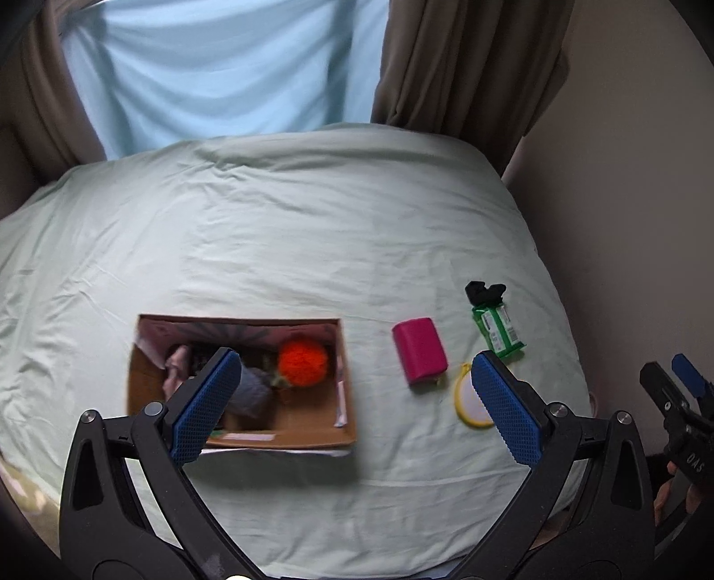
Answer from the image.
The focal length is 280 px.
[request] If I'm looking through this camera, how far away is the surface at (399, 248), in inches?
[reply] 23.5 inches, roughly.
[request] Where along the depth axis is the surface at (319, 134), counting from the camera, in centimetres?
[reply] It's about 71.3 centimetres away.
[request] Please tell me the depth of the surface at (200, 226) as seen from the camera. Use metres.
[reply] Roughly 0.576 metres.
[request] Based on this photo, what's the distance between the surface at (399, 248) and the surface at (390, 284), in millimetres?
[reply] I get 101 millimetres.
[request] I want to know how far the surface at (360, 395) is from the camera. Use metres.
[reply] That's 0.416 metres.
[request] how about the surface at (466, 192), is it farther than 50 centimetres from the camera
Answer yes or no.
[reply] Yes.
